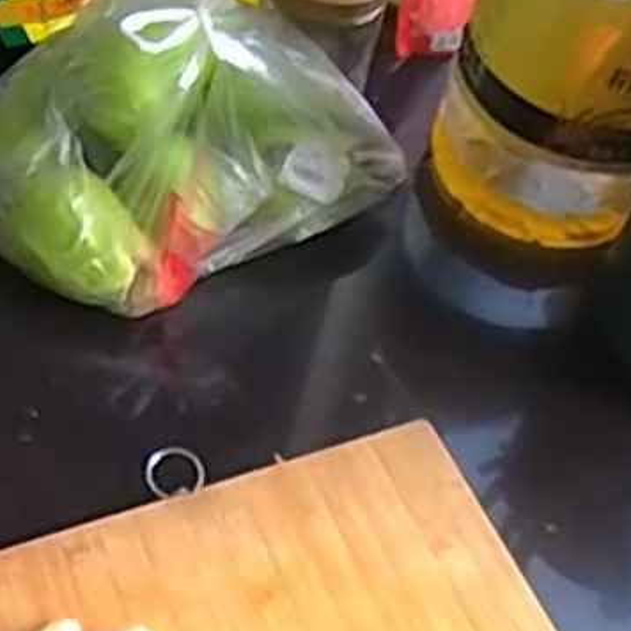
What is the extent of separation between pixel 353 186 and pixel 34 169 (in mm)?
188

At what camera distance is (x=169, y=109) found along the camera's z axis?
570mm

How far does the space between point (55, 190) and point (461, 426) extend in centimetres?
43.2

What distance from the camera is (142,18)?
53.8 cm

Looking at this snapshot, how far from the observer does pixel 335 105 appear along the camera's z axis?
0.668m

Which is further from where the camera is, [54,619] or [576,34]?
[576,34]

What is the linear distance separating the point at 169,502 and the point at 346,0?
34.1cm

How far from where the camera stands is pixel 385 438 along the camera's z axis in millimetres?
590

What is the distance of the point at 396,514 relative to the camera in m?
0.566

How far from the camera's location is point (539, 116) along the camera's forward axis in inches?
25.39

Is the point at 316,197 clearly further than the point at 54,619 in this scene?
Yes

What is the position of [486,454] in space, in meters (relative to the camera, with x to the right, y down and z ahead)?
(0.129, 0.105, 0.904)

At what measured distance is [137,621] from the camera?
516 millimetres

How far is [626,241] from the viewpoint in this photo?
66.7 cm

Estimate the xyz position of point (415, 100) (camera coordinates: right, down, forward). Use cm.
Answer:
(7.6, -16.4, 85.5)

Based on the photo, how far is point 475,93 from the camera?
0.679 metres

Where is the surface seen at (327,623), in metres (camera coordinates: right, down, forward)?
(0.004, 0.138, 0.529)

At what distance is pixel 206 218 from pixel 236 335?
4.97 inches

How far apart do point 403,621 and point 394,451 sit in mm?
86

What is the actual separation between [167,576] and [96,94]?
25.3 centimetres
